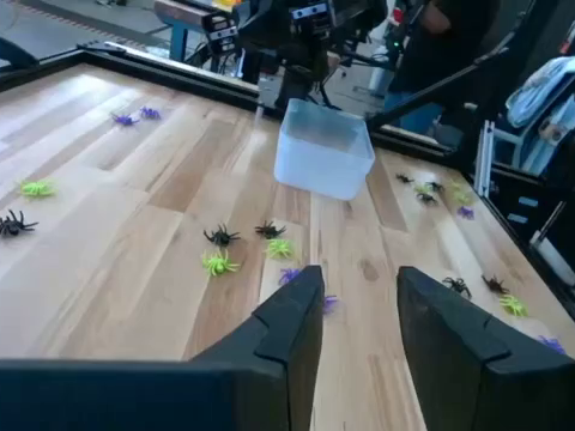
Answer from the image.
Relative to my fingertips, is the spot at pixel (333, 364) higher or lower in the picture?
Lower.
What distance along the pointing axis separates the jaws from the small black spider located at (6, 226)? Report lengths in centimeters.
18.8 centimeters.
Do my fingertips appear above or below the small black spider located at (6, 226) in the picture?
Below.
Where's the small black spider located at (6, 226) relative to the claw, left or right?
Left.
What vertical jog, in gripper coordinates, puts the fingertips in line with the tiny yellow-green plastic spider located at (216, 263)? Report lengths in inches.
Down by 3.9 inches.
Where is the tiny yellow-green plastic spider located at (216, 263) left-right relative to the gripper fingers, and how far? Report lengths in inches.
Left by 4.4 inches.
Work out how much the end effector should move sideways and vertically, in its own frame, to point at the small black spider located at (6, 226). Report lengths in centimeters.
Left by 26.9 centimeters, down by 5.5 centimeters.
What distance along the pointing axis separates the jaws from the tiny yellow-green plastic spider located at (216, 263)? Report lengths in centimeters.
21.3 centimeters.
